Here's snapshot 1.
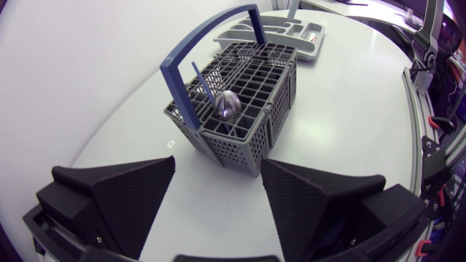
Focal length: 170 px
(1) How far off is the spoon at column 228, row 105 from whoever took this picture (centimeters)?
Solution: 18 cm.
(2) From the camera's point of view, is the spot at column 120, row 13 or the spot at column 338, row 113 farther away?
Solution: The spot at column 120, row 13, by depth.
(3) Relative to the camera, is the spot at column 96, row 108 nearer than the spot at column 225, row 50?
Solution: no
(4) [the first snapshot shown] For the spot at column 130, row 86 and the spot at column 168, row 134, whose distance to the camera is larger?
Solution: The spot at column 130, row 86 is farther.
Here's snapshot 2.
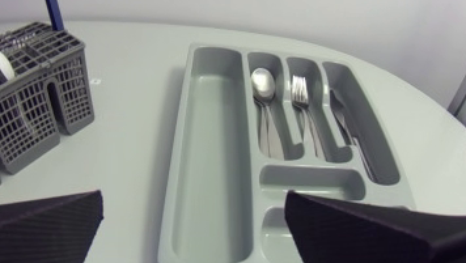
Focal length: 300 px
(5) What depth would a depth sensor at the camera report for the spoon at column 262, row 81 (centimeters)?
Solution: Estimated at 47 cm.
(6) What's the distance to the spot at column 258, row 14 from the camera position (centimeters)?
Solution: The camera is 66 cm from the spot at column 258, row 14.
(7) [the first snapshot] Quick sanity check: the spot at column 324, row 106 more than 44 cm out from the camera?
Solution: no
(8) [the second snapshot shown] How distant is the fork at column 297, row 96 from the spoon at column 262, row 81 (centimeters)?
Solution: My estimate is 6 cm.
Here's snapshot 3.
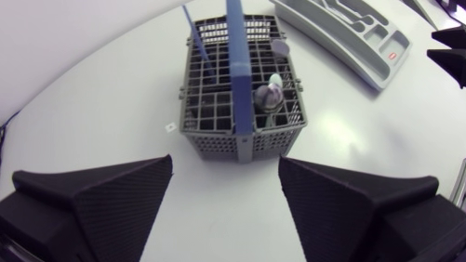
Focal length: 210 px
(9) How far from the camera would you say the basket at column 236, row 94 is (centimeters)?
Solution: Roughly 17 cm from the viewpoint.
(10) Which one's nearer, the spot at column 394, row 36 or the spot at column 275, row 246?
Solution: The closer one is the spot at column 275, row 246.
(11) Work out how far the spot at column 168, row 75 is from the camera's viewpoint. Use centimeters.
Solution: It's 43 cm away.
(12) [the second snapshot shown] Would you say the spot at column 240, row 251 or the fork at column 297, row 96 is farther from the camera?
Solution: Farther: the fork at column 297, row 96
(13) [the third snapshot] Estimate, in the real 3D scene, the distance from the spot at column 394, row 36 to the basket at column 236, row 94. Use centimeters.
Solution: They're about 59 cm apart.
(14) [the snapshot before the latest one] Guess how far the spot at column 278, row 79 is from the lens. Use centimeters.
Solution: 47 cm, roughly.
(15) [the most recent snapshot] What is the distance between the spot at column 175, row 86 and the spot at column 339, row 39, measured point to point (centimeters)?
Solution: 41 cm
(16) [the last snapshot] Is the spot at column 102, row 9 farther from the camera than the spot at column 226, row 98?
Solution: yes
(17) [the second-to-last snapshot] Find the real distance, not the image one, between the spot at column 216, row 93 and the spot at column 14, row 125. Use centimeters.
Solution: 30 cm or so.
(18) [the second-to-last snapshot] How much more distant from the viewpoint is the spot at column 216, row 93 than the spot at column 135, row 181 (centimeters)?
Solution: The spot at column 216, row 93 is 14 cm farther back.
